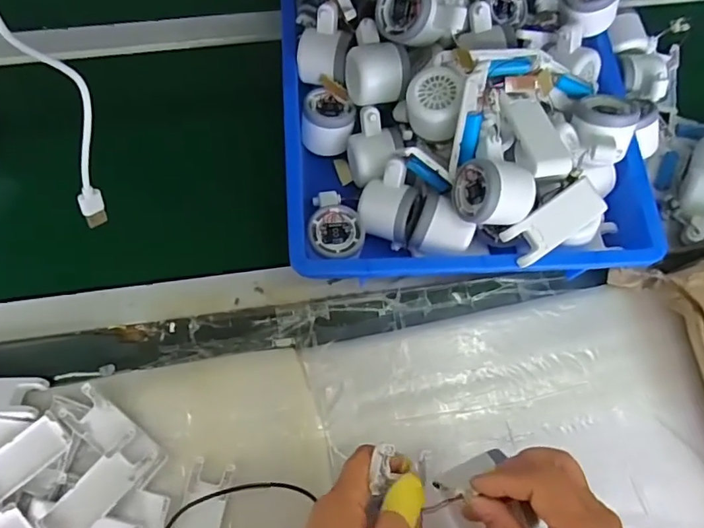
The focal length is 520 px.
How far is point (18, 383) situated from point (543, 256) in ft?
1.688

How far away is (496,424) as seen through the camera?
0.527 m

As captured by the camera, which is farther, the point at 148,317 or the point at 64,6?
the point at 64,6

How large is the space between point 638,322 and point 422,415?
9.57 inches

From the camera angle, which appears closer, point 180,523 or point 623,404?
point 180,523

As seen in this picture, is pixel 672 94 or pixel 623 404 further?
pixel 672 94

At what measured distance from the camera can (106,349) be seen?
0.512 meters

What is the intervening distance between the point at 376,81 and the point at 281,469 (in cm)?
38.3

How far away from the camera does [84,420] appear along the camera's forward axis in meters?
0.469

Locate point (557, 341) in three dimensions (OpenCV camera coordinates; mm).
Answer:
(211, 80, 551)

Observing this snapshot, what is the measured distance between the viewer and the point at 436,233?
508mm

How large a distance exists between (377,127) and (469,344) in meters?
0.243

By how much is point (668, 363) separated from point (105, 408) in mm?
549

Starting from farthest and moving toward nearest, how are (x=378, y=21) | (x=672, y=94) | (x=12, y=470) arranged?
1. (x=672, y=94)
2. (x=378, y=21)
3. (x=12, y=470)

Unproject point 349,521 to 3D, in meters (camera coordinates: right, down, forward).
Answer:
(-0.002, 0.154, 0.313)

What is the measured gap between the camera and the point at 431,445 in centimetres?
52.0

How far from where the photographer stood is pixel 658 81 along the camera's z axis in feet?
1.957

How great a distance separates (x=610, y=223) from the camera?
576 mm

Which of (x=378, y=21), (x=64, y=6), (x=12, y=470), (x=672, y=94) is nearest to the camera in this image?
(x=12, y=470)

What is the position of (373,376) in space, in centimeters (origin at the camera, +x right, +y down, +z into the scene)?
(2.1, 11.3, 52.7)

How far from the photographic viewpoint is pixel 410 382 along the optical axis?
0.529m

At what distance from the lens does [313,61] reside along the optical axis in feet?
1.817

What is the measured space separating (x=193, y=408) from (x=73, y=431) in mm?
109
